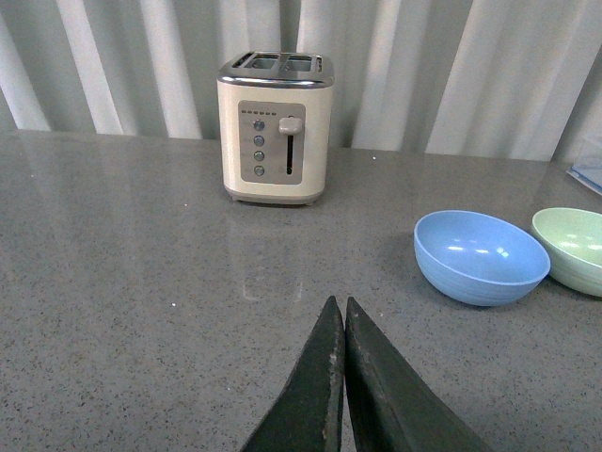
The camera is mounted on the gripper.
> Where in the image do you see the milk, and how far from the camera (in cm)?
not visible
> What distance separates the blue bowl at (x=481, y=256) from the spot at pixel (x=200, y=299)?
~32.4 cm
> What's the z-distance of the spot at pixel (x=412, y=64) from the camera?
~68.6 cm
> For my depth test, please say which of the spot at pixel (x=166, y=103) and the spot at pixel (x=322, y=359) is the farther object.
the spot at pixel (x=166, y=103)
